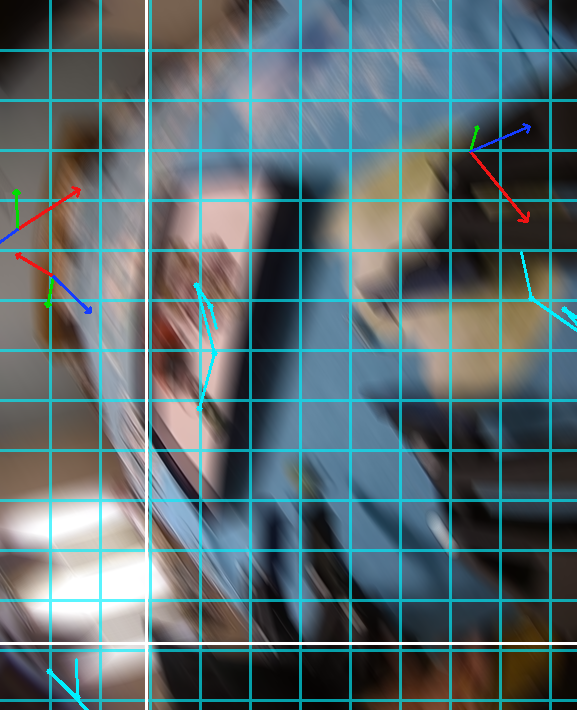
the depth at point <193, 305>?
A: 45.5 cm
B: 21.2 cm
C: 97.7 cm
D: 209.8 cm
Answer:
B
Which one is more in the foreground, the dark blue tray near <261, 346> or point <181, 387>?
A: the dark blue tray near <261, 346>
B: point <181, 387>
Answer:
A
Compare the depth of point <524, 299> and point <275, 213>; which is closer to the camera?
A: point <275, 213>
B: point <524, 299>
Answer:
B
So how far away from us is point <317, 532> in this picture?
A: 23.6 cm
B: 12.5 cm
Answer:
B
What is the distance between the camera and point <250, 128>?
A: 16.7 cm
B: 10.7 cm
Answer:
A
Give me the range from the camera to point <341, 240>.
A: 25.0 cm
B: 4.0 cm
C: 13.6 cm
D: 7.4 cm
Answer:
C
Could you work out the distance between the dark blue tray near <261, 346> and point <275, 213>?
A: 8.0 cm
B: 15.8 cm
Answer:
A
